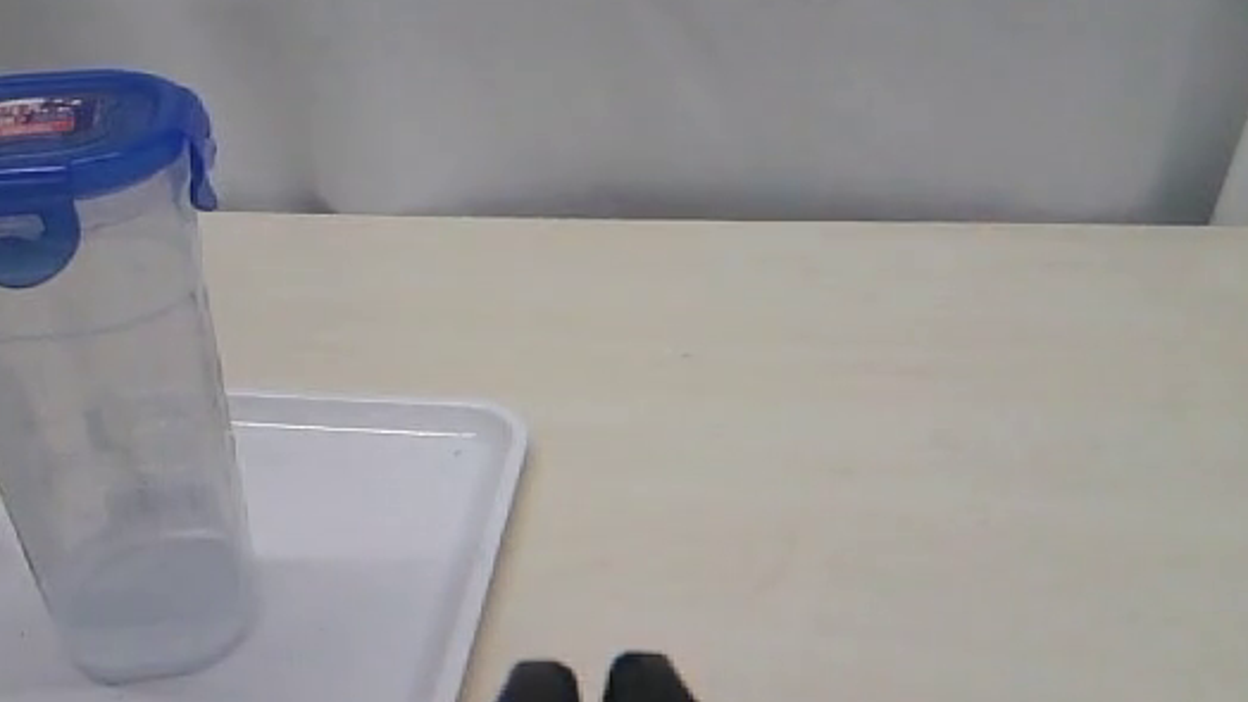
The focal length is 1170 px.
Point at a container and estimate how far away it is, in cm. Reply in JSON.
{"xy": [36, 196], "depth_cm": 28.7}
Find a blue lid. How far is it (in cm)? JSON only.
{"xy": [32, 141], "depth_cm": 29.7}
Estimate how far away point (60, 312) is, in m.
0.310
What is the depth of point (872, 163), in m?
0.669
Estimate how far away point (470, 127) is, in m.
0.700
